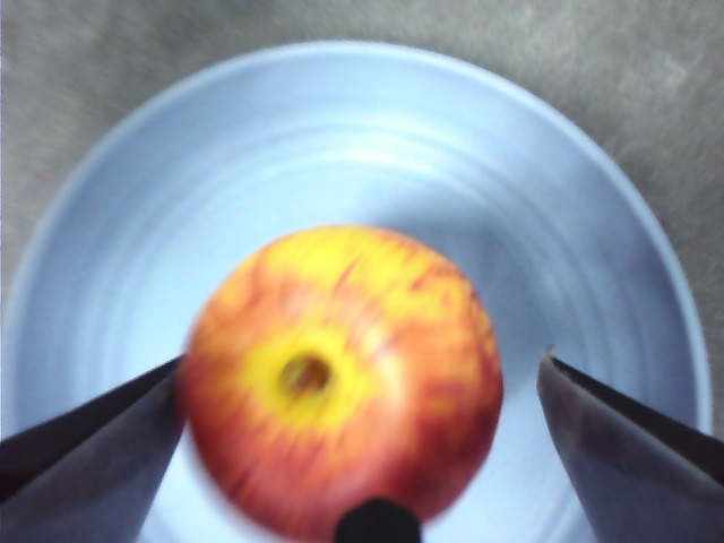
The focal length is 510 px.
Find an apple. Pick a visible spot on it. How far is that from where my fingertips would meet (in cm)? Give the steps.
Where the fingertips would meet: pixel (370, 368), depth ~ 13.4 cm
Apple: pixel (341, 381), depth ~ 9.2 cm
Forward = object depth - fingertip depth = 9.2 - 13.4 = -4.2 cm
Right of the fingertips ~ -0.5 cm
Down from the fingertips ~ -0.6 cm
Straight-line distance = sqrt(forward**2 + right**2 + down**2) = sqrt((-4.2)**2 + (-0.5)**2 + (-0.6)**2) = 4.3 cm
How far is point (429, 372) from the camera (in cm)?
9.2
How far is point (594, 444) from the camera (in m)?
0.108
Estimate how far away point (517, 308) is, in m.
0.165
